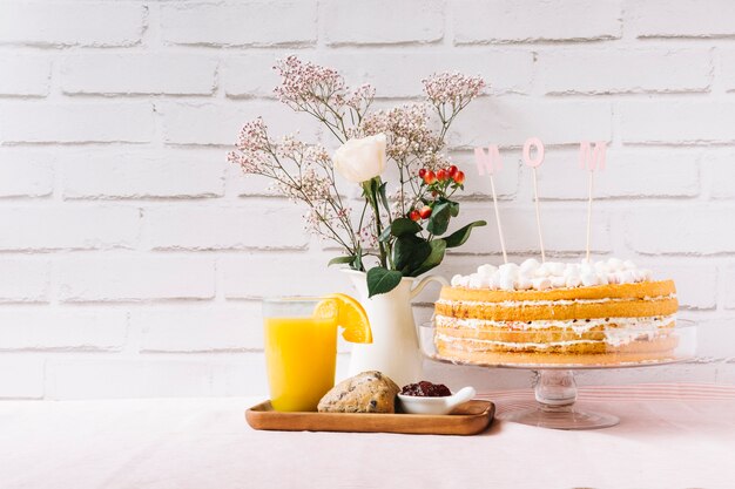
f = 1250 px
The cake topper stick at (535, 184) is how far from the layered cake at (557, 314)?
around 0.21 m
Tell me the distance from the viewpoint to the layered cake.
around 1.25 m
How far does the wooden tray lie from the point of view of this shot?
around 1.27 m
